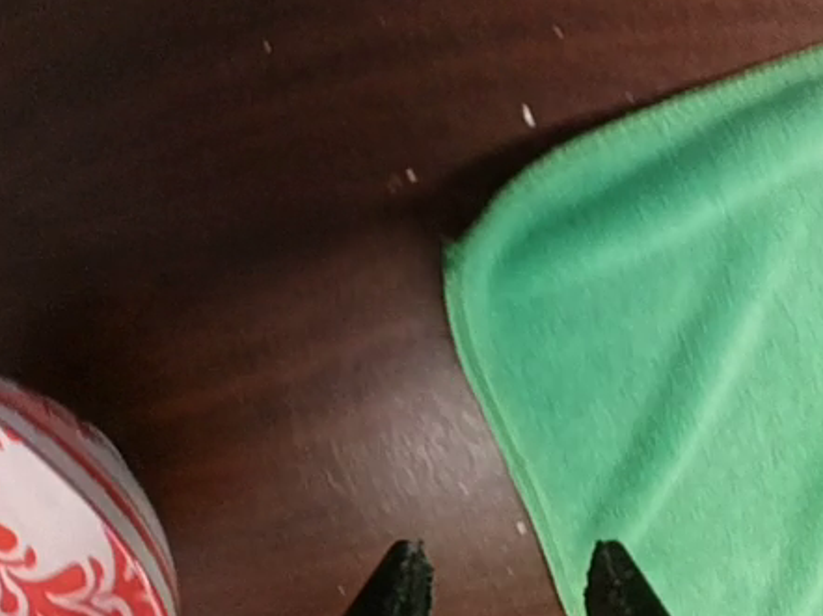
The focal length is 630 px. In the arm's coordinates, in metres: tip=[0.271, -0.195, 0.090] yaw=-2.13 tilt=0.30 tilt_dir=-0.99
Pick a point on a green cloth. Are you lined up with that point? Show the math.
Green cloth: at (768, 322)
Where the gripper would land: (468, 390)
Error right in the image ≈ 0.092 m
Error up in the image ≈ 0.017 m
Image right, in the arm's axes = (cos(yaw), sin(yaw)) = (cos(-2.13), sin(-2.13)) = (-0.531, -0.848)
Image up, in the arm's axes = (-sin(yaw), cos(yaw)) = (0.848, -0.531)
Move = error right × image right + error up × image up = 0.092 × (-0.531, -0.848) + 0.017 × (0.848, -0.531) = (-0.034, -0.087) m
Target = tip + move = (0.271, -0.195) + (-0.034, -0.087) = (0.237, -0.282) m
Length of the move = √((-0.034)² + (-0.087)²) = 0.093 m
Lined up (within 0.02 m)? 0.093 ≥ 0.02, so no
